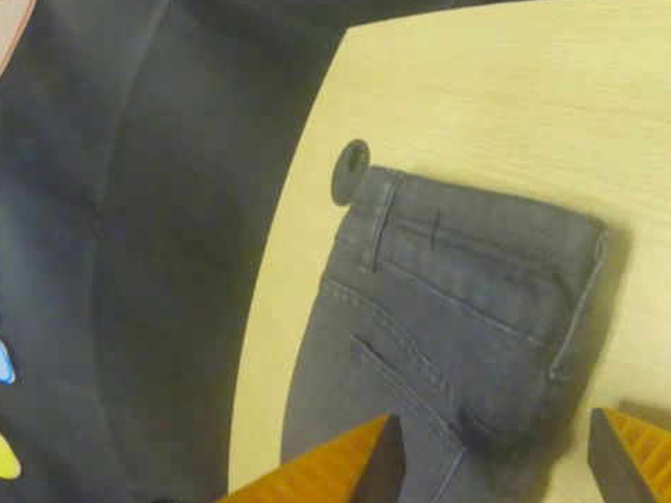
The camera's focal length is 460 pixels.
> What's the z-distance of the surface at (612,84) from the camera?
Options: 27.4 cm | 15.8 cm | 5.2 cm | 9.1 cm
15.8 cm
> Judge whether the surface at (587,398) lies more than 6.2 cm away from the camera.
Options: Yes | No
Yes
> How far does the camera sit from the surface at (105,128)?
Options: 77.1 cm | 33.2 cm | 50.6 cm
50.6 cm
